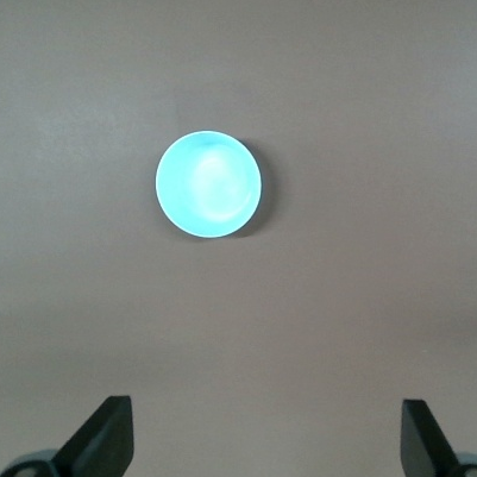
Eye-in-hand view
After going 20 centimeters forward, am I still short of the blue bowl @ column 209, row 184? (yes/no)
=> yes
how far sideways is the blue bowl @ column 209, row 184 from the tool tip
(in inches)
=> left: 3.8 inches
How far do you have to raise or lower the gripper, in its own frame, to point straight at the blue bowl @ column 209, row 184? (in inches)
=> up: 3.3 inches
